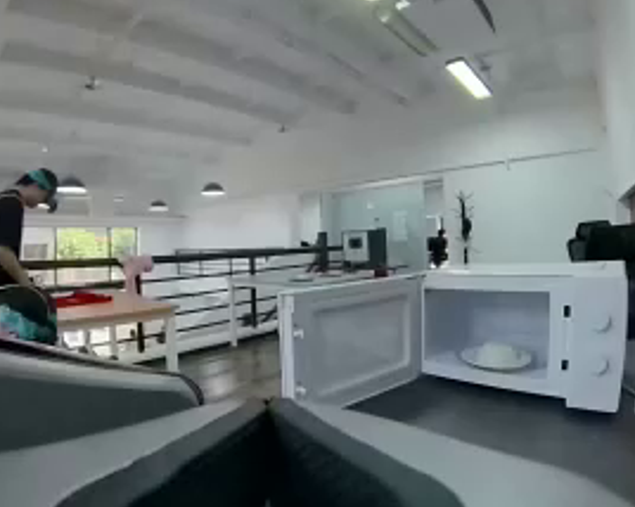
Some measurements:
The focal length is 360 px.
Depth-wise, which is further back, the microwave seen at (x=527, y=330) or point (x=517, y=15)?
Point (x=517, y=15).
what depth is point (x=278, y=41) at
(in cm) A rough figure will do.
339 centimetres.
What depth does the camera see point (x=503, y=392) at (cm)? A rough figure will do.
73 centimetres.
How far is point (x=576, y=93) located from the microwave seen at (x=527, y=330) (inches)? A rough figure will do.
184 inches.
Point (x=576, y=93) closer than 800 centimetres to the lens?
Yes.
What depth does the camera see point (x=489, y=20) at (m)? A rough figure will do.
2.59 metres.
